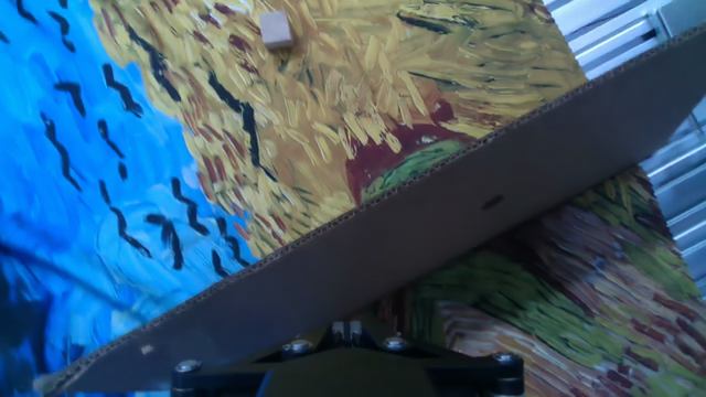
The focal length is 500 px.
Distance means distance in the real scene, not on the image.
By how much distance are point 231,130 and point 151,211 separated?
12.8 centimetres

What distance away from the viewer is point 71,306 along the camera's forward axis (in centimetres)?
56.7

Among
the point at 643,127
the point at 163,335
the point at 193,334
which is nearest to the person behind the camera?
the point at 163,335

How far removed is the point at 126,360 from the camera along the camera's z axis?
13.50 inches

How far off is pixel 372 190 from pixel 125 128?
28.5cm

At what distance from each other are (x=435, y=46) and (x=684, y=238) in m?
0.366

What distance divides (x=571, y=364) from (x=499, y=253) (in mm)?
157

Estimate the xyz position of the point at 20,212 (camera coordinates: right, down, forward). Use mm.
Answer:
(-377, 21, 561)

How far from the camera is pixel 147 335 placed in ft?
1.068

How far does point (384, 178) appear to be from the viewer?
1.867 feet

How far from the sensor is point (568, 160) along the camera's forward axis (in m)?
0.437

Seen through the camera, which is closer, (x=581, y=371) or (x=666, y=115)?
(x=666, y=115)

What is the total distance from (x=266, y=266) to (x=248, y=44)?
32.4 cm

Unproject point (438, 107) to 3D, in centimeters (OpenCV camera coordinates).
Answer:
(9.4, -9.8, 56.7)

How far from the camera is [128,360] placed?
34.5 centimetres

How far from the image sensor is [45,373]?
22.36 inches

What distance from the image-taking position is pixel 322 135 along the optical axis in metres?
0.565

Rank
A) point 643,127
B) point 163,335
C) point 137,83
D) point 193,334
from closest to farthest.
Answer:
1. point 163,335
2. point 193,334
3. point 643,127
4. point 137,83

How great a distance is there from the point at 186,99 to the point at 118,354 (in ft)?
1.029

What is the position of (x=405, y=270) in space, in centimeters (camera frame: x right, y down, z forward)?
(5.0, 7.8, 50.5)

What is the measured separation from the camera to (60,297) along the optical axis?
1.859ft

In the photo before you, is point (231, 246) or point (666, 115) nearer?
point (666, 115)

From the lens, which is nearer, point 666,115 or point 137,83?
point 666,115
